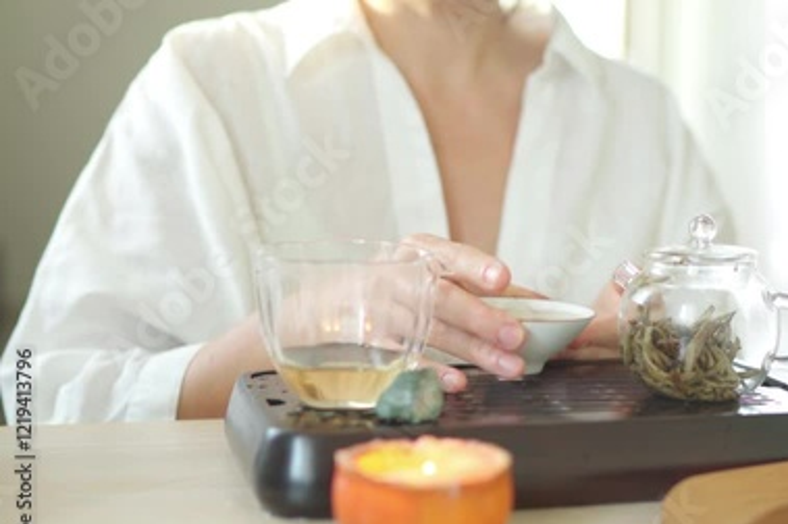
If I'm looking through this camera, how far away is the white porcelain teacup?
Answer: 47 inches
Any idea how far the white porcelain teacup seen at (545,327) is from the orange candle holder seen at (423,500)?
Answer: 11 inches
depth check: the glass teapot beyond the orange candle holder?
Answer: yes
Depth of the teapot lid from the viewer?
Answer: 46 inches
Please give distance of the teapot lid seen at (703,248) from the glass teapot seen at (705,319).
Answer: 2 inches
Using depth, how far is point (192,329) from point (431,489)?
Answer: 30 inches
